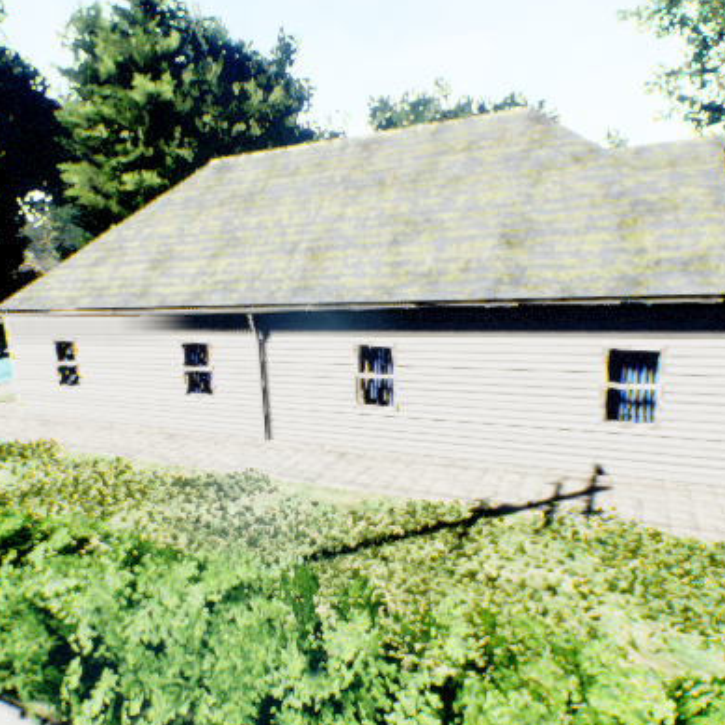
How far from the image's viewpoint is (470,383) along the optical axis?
12.8 m

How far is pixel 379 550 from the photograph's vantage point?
29.9 feet

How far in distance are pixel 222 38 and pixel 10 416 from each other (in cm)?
6389

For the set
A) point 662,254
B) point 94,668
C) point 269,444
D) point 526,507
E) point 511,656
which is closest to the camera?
point 511,656

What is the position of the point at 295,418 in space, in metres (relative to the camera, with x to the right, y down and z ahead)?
(-1.72, 1.40, 14.59)

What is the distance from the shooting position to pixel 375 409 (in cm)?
1373

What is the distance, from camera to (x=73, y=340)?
670 inches

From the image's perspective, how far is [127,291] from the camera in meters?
16.2

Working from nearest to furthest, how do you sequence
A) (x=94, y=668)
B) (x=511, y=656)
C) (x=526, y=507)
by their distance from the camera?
1. (x=511, y=656)
2. (x=94, y=668)
3. (x=526, y=507)

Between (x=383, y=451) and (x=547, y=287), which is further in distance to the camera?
(x=383, y=451)

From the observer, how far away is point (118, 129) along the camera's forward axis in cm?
4261

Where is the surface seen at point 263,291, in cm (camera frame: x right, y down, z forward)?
(-246, -170, 1439)

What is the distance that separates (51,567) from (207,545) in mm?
4147

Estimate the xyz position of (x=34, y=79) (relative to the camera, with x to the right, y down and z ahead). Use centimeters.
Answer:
(-3122, -2682, 5449)

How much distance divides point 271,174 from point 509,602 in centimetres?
1447

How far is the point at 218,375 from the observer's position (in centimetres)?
1524

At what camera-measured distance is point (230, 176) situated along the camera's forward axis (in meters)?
19.0

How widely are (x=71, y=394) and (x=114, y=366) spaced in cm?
219

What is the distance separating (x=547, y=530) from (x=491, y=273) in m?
5.30

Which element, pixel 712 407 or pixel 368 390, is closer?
pixel 712 407

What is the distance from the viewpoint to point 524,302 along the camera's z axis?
1201cm

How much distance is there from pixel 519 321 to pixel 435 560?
17.9ft

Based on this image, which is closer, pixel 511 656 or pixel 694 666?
pixel 511 656
